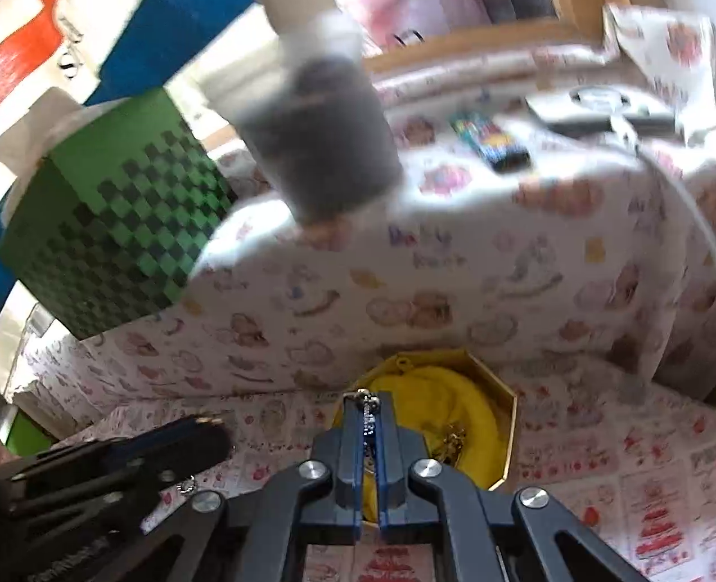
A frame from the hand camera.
I want to know how far the spot at <491, 204> is from the spot at <245, 140>. Use centimeters. -> About 13.6 centimetres
whether the spot at <329, 94> is farther from the viewer than the spot at <502, 344> -> No
From where this photo was taken, how far away is the spot at <243, 247>? Use centimeters. -> About 21.1 centimetres
Depth of the spot at <449, 323> minus depth of the spot at <245, 140>? Use centimeters. -> About 4.4 centimetres
